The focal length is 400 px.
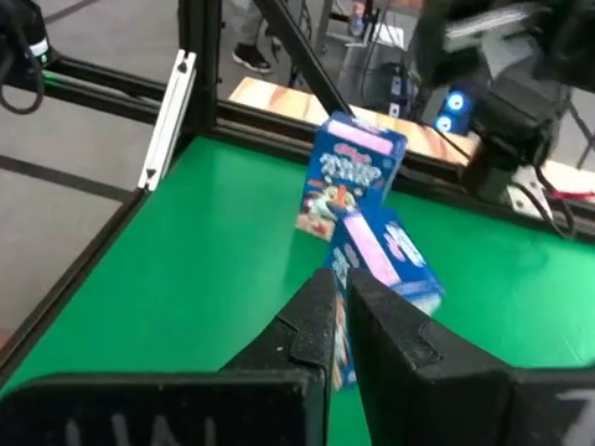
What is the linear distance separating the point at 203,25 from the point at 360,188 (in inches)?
9.21

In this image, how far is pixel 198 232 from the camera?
0.394m

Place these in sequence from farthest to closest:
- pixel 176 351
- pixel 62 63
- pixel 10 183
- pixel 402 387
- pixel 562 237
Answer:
pixel 10 183 → pixel 62 63 → pixel 562 237 → pixel 176 351 → pixel 402 387

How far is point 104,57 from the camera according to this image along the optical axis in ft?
7.289

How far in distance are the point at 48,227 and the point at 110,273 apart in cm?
126.2

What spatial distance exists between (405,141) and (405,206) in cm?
14.7

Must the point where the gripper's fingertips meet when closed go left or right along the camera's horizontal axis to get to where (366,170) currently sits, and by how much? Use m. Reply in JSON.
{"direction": "right", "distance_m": 0.045}

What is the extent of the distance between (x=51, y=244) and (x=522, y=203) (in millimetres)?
1397

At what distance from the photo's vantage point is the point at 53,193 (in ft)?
4.968

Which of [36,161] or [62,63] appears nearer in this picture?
[62,63]

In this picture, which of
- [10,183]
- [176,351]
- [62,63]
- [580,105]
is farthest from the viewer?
[580,105]

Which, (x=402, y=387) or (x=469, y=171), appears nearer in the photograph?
(x=402, y=387)

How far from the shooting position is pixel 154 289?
34.2cm

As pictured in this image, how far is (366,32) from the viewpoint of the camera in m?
2.585

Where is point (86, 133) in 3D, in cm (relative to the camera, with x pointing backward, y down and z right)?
(-180.5, -39.9, -93.7)

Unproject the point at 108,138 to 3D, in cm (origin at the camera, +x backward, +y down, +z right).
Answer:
(-180.5, -37.7, -83.8)

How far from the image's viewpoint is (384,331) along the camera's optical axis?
71 mm

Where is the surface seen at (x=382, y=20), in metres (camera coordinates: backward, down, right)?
(-2.580, -1.315, 0.553)

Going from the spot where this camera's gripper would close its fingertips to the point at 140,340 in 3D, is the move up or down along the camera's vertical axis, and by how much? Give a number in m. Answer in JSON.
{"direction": "down", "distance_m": 0.071}

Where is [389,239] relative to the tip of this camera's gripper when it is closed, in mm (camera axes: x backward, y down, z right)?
(-141, -7, 44)

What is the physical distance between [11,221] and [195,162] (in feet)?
4.134

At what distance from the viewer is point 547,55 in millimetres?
172

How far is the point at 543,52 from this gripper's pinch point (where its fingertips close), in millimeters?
148

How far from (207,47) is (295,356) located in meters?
0.431

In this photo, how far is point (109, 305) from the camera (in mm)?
325

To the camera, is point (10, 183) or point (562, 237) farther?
point (10, 183)

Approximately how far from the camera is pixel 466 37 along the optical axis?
6.61 inches
